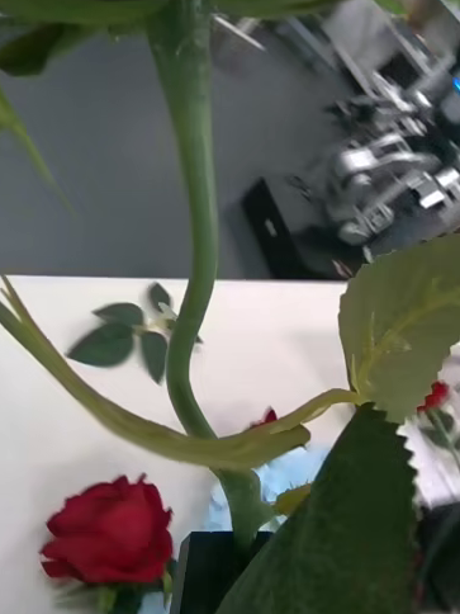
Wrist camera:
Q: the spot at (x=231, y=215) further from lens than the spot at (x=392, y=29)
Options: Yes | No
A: No
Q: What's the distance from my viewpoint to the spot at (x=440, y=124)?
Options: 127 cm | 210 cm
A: 210 cm
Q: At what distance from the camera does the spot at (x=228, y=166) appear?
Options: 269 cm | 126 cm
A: 269 cm
